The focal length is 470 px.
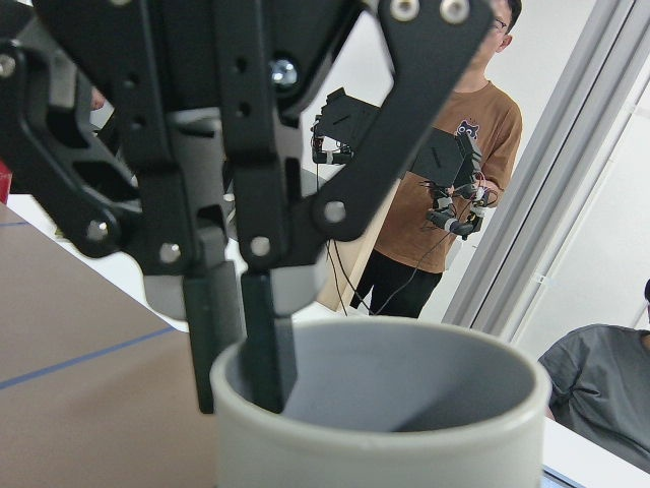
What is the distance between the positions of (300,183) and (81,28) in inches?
2.53

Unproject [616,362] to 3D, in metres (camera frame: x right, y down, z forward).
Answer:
(0.791, 0.326, 1.273)

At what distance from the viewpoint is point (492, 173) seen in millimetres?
1613

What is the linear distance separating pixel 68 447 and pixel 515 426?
513mm

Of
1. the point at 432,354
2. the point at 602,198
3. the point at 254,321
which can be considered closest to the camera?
the point at 254,321

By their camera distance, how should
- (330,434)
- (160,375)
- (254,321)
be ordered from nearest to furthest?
(330,434) < (254,321) < (160,375)

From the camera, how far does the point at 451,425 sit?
6.00 inches

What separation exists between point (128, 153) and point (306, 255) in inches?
2.04

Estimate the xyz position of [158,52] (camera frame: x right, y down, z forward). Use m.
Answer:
(-0.041, -0.046, 0.114)

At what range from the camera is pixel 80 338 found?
64.6 centimetres

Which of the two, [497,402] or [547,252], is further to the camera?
[547,252]

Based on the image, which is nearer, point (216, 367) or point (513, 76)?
point (216, 367)

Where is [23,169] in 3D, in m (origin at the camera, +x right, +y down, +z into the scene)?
(-0.080, -0.019, 0.124)

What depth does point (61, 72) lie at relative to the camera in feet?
0.406

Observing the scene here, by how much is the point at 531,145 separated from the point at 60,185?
44.5 cm

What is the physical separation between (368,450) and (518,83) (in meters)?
2.435

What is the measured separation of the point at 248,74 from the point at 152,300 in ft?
0.220

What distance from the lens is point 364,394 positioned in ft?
0.524

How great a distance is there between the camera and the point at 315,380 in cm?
15.8

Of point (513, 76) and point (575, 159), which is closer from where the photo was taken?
point (575, 159)

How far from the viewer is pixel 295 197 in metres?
0.119

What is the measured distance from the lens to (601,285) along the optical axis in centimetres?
215.2

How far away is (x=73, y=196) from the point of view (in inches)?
4.91
